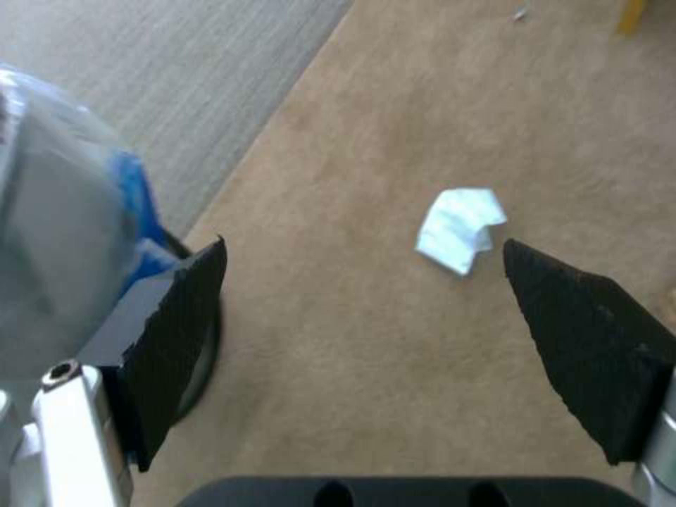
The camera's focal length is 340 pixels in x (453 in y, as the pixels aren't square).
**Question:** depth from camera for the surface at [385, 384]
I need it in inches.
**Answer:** 17.2 in

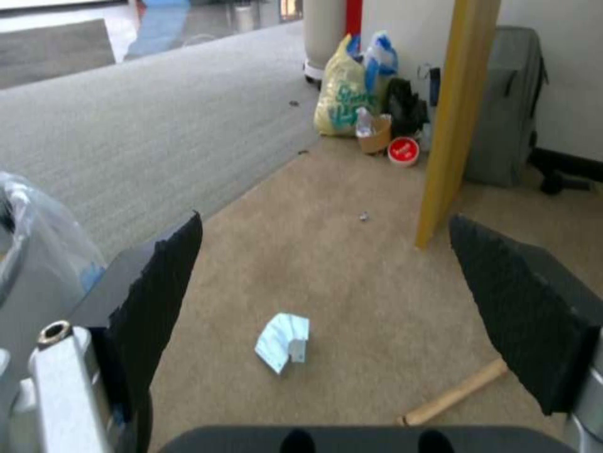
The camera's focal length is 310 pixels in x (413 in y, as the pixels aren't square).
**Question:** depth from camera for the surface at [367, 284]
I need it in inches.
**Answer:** 28.8 in

